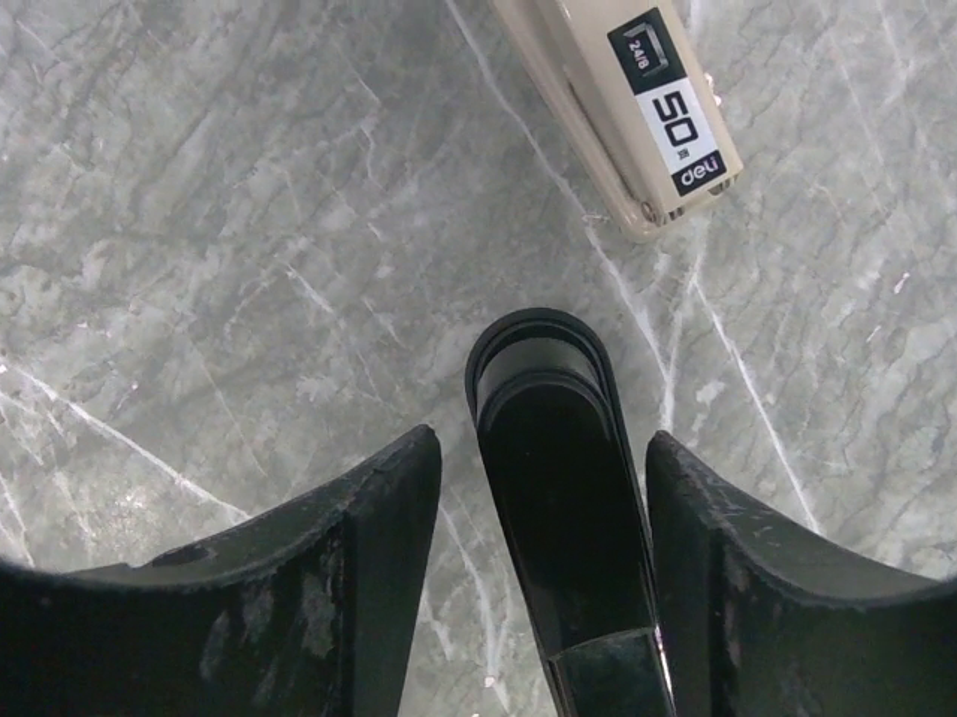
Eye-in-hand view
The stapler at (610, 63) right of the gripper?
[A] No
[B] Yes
B
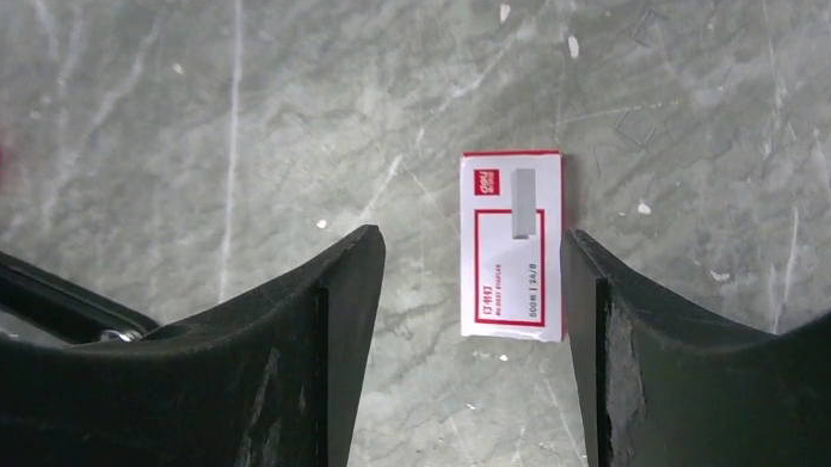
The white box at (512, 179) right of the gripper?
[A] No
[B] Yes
B
